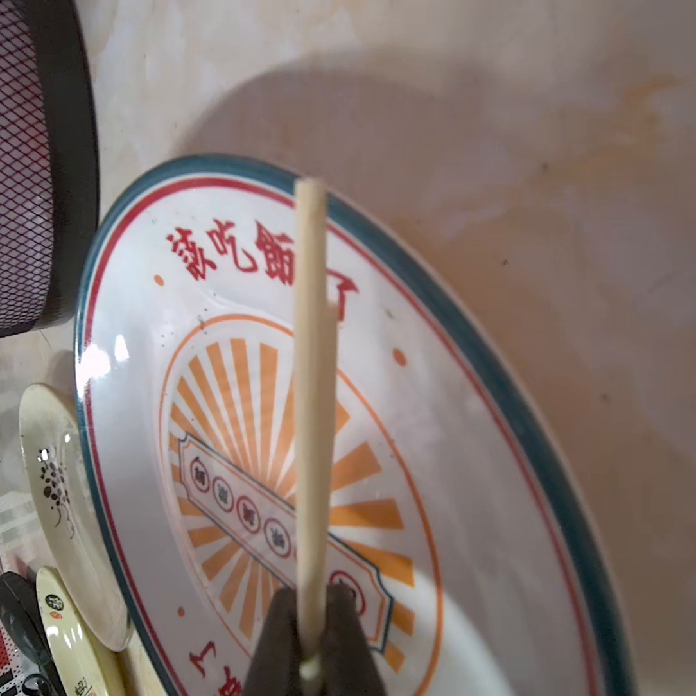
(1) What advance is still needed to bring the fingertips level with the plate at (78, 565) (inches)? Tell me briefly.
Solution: About 5.9 inches.
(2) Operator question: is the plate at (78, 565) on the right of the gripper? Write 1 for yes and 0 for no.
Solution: 0
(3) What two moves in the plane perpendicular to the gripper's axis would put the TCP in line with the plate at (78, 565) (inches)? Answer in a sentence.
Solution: Move the gripper 6.4 inches left and 6.1 inches down.
